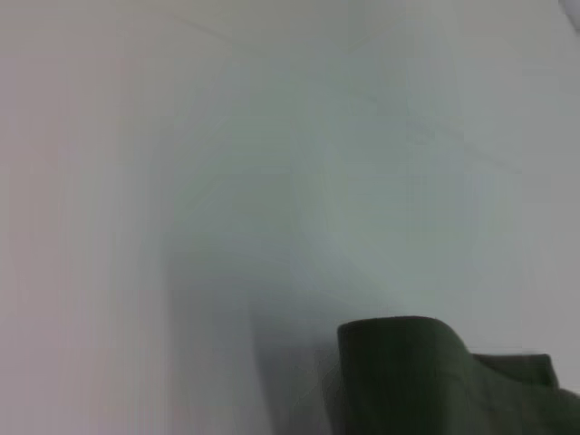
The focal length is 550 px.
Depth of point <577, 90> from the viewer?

I'd say 71.8 cm.

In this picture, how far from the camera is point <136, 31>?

About 27.4 cm.

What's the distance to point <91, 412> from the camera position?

Maybe 17.4 cm.

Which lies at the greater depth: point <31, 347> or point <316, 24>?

Point <316, 24>.

